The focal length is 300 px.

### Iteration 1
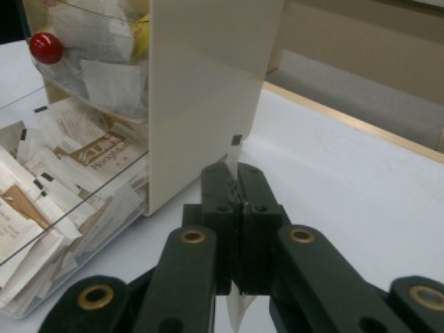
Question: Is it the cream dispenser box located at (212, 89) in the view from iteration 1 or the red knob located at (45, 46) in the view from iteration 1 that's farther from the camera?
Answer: The cream dispenser box.

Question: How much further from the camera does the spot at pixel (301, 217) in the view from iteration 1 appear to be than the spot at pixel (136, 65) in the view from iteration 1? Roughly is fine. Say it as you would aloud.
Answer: Thirteen centimetres.


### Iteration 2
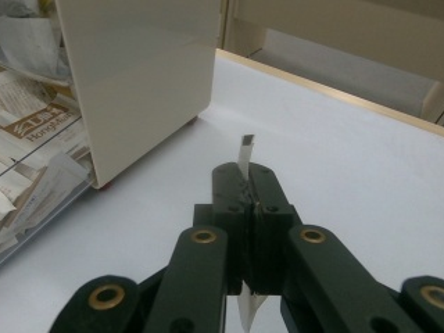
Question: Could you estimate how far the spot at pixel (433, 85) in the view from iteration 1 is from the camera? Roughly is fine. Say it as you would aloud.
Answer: One hundred thirty centimetres.

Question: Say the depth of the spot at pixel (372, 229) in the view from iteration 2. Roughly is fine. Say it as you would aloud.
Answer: Twenty-five centimetres.

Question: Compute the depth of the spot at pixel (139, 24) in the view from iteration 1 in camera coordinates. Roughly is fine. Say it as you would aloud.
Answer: Fourteen centimetres.

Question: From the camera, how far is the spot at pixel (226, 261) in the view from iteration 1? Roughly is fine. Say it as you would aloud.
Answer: Eight centimetres.

